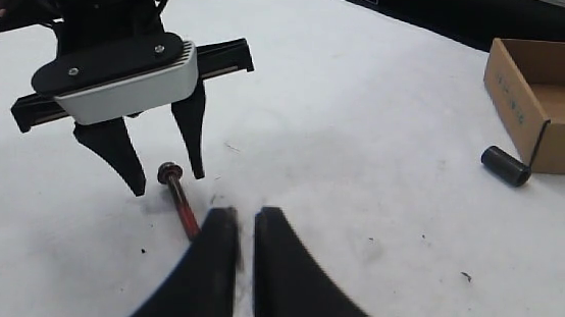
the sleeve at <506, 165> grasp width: 0.021 meters
